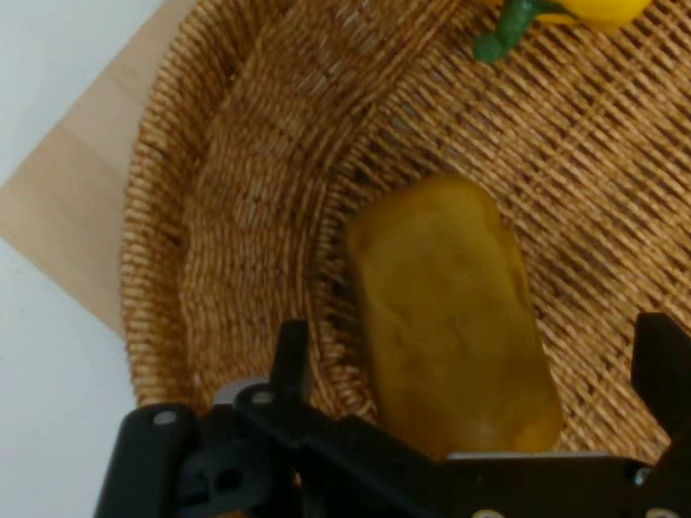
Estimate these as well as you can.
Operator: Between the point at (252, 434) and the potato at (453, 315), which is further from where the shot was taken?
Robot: the potato at (453, 315)
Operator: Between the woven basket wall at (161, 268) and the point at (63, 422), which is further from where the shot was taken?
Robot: the point at (63, 422)
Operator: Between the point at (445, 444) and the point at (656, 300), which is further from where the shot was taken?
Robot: the point at (656, 300)
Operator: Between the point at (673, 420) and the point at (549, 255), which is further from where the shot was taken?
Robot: the point at (549, 255)
